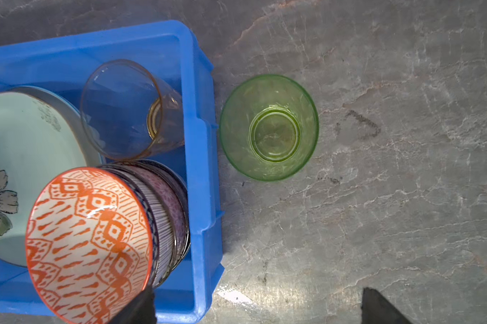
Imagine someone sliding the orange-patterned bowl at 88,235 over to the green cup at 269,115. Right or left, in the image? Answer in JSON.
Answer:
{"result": "right"}
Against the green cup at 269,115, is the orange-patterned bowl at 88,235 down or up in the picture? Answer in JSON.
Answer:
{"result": "down"}
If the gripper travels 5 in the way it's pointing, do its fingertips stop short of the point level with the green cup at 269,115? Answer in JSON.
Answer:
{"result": true}
